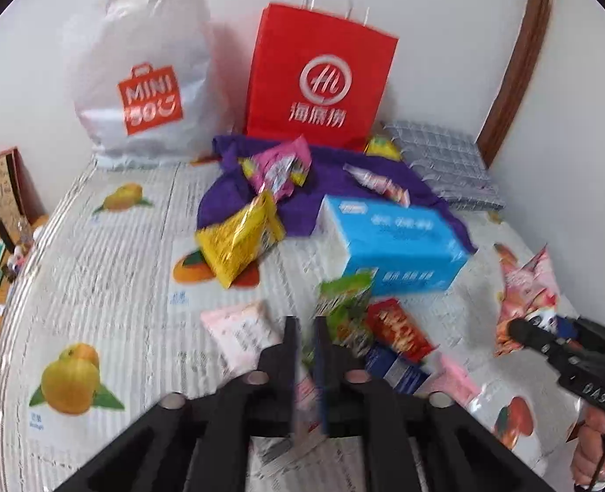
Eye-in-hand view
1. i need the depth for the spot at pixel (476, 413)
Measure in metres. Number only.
0.171
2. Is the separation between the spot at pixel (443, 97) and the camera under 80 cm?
Yes.
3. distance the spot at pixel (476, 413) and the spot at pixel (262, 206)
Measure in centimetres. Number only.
27.6
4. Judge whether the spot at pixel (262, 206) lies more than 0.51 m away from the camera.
No.
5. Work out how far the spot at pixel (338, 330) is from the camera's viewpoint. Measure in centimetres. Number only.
17.6
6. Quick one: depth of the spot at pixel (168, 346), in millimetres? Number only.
176
